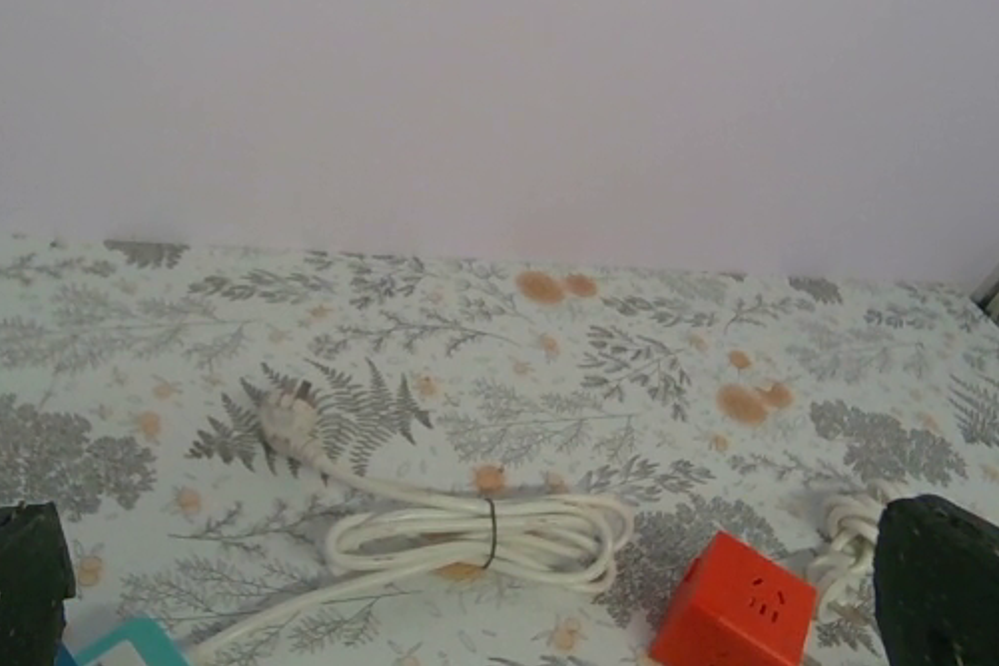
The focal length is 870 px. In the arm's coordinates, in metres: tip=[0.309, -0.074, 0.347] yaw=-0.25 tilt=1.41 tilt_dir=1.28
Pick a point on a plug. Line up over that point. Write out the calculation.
Plug: pixel (728, 643)
Where the gripper would land: below the image
Error right in the image ≈ 0.219 m
Error up in the image ≈ 0.184 m
Image right, in the arm's axes = (cos(yaw), sin(yaw)) = (cos(-0.25), sin(-0.25)) = (0.969, -0.247)
Image up, in the arm's axes = (-sin(yaw), cos(yaw)) = (0.247, 0.969)
Move = error right * image right + error up * image up = 0.219 * (0.969, -0.247) + 0.184 * (0.247, 0.969) = (0.258, 0.124) m
Goal = tip + move = (0.309, -0.074) + (0.258, 0.124) = (0.567, 0.050) m
Distance to move = sqrt(0.258^2 + 0.124^2) = 0.286 m
Lined up to begin with (within 0.02 m)? 0.286 >= 0.02, so no
